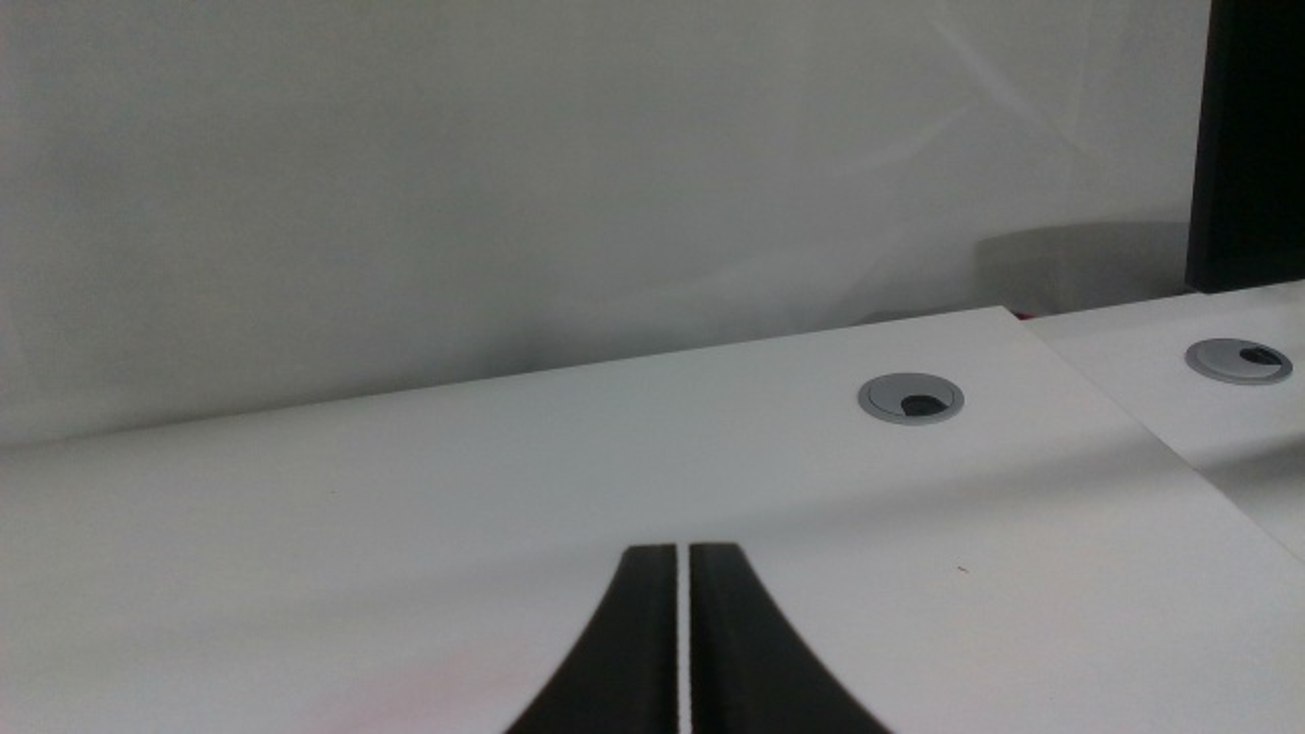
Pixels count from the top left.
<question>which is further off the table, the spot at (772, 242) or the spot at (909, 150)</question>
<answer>the spot at (909, 150)</answer>
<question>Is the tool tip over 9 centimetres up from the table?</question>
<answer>yep</answer>
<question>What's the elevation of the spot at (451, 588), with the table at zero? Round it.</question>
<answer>0 centimetres</answer>
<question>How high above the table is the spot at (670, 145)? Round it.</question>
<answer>13 centimetres</answer>
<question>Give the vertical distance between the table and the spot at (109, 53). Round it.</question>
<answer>22 centimetres</answer>
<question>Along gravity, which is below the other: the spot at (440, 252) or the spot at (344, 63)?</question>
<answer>the spot at (440, 252)</answer>
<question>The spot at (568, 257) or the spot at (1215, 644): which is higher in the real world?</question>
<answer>the spot at (568, 257)</answer>
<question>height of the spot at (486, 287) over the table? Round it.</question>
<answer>5 centimetres</answer>
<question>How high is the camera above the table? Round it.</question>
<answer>27 centimetres</answer>
